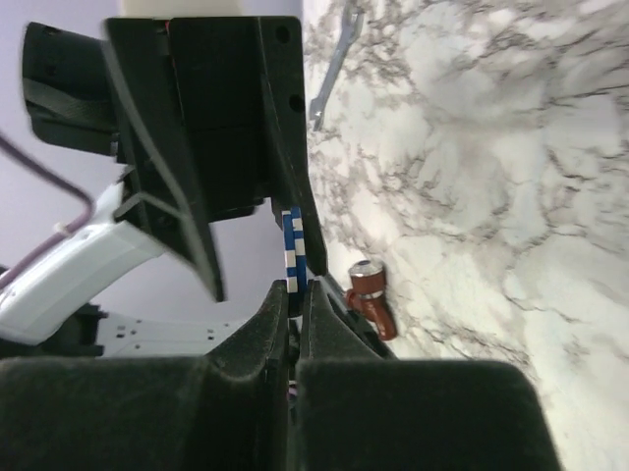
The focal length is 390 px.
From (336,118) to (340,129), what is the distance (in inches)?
0.87

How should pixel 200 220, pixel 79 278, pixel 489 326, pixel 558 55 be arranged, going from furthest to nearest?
pixel 79 278
pixel 489 326
pixel 558 55
pixel 200 220

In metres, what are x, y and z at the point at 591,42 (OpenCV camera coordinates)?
(0.132, -0.094, 0.184)

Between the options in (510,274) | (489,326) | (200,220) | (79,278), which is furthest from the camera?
(79,278)

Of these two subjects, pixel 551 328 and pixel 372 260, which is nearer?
pixel 551 328

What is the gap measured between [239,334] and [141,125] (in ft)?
0.355

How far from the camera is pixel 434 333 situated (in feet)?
1.148

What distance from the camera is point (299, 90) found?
183mm

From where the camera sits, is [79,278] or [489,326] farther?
[79,278]

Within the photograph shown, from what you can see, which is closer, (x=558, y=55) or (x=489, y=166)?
(x=558, y=55)

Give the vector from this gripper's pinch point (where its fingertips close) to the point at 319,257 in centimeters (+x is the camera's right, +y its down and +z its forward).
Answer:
(0.7, -1.1, 0.9)

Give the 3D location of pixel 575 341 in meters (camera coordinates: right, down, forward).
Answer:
(0.142, 0.058, 0.210)

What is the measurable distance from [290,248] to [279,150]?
0.059 metres

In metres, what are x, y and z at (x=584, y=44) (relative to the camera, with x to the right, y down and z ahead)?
(0.131, -0.095, 0.188)

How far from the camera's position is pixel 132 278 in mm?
740

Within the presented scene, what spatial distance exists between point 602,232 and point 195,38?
0.216m

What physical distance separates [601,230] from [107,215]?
0.330m

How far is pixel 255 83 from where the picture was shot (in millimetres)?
192

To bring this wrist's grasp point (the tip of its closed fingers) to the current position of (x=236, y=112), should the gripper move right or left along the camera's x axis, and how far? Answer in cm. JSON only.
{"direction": "left", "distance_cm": 3.4}

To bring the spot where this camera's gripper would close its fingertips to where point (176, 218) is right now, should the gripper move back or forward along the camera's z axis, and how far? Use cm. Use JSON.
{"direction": "forward", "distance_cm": 4.2}

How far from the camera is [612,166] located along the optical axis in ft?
0.593

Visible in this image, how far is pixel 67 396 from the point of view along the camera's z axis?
0.032m

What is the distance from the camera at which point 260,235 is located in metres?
0.801

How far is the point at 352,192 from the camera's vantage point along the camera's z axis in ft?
1.661

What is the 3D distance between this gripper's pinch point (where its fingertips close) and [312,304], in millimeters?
36

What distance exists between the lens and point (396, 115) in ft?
1.222
